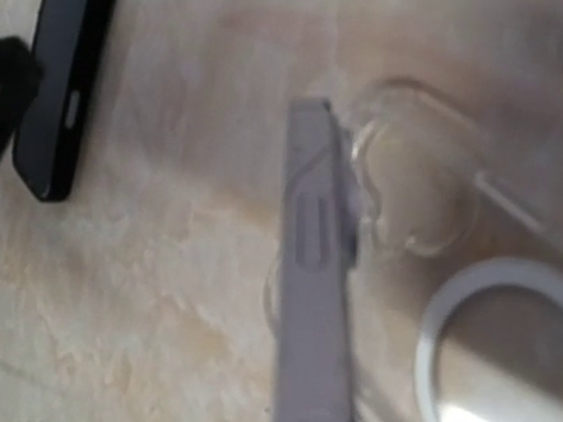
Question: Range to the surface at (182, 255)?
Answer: about 27 cm

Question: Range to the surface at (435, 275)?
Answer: about 17 cm

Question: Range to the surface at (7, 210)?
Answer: about 45 cm

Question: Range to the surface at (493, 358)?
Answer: about 16 cm

